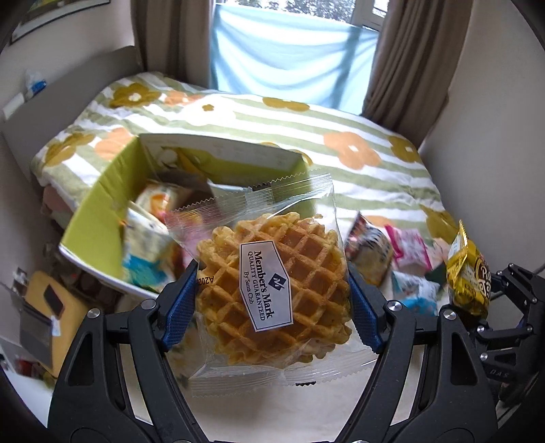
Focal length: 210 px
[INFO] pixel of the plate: no plate visible
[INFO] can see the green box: yes
